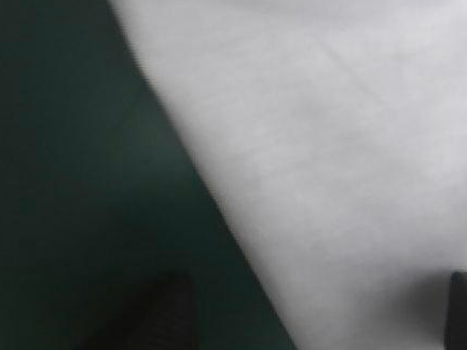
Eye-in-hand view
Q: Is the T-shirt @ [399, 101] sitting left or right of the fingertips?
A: right
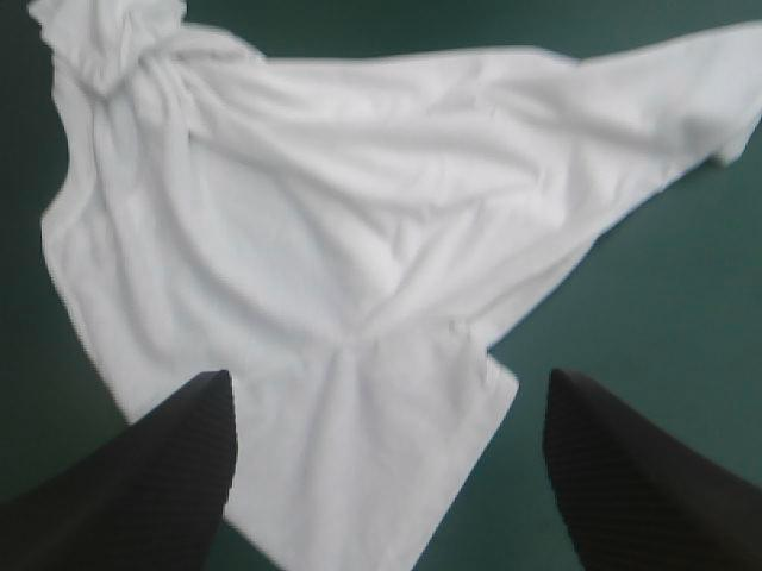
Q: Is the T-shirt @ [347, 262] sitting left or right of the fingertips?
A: left
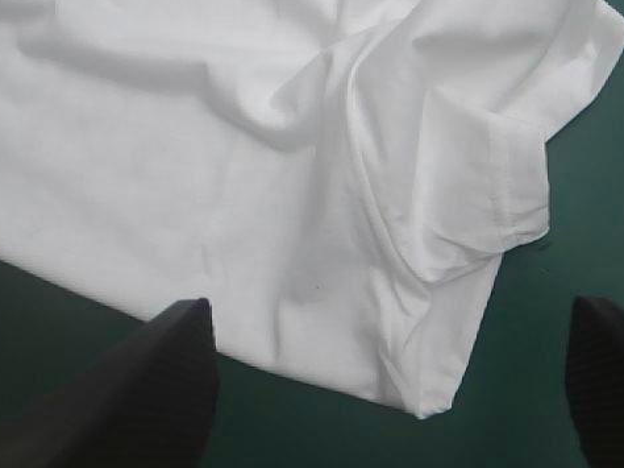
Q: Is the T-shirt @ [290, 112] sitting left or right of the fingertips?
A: left
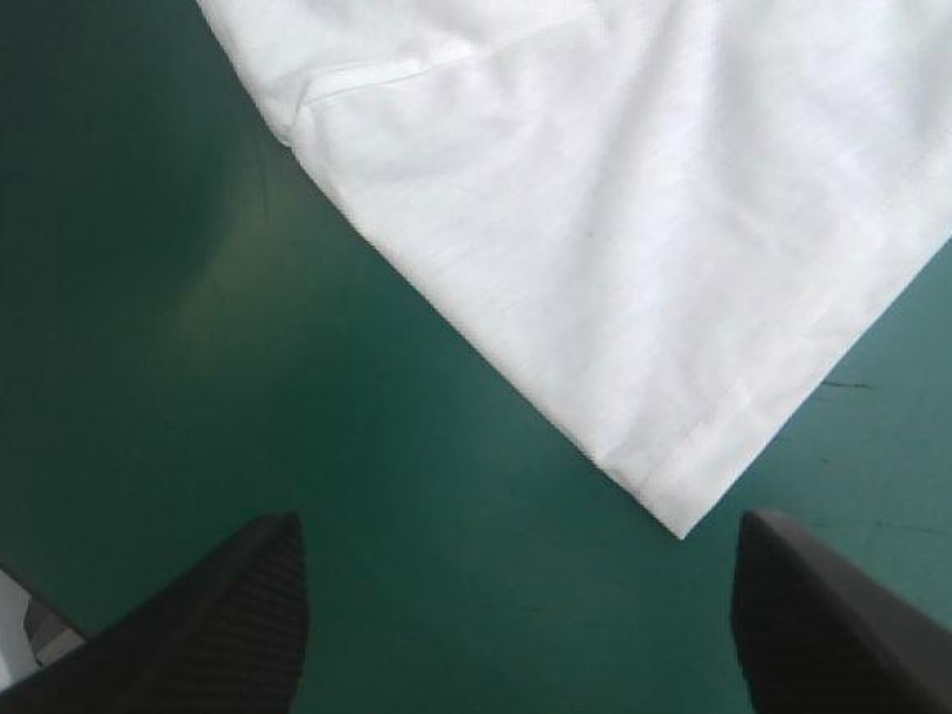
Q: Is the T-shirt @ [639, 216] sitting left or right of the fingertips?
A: right
